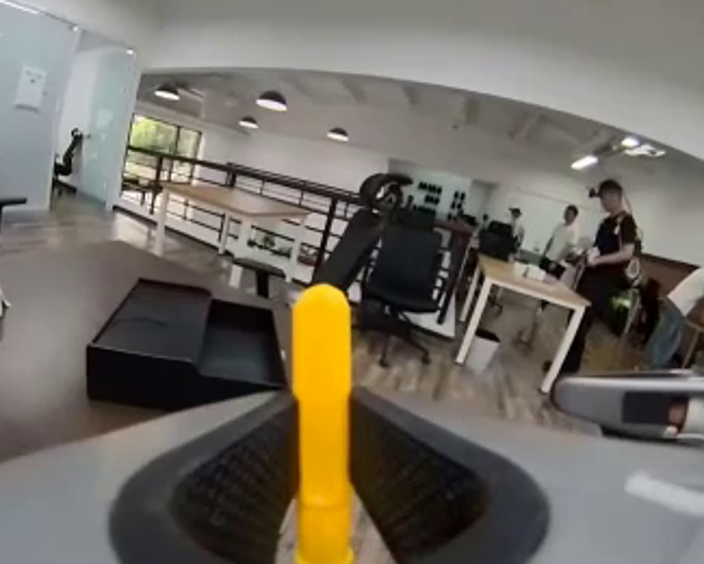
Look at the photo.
Query: From the camera's viewpoint, is the surface at column 445, row 350 closer in than the screwdriver at column 323, row 424? Write 1 for yes and 0 for no.
Result: 0
Query: Taking 30 centimetres as the threshold, is the surface at column 124, row 302 beyond it from the camera? Write 1 for yes and 0 for no.
Result: 1
Query: camera-to-surface at column 473, row 135 minus camera-to-surface at column 364, row 313 in centimeters? No need to be exact. Write numbers in words.
Result: one hundred forty-four centimetres
Query: Could you check if the surface at column 466, row 68 is closer to the camera than 100 centimetres? Write 1 for yes and 0 for no.
Result: 0
Query: Is the surface at column 477, row 155 nearer the camera than the surface at column 427, row 293, or is it the reverse?
Result: the surface at column 427, row 293
Query: What distance separates the surface at column 466, row 68 from the screwdriver at column 323, row 424 in centimeters? No need to be exact. Write numbers in words.
Result: three hundred one centimetres
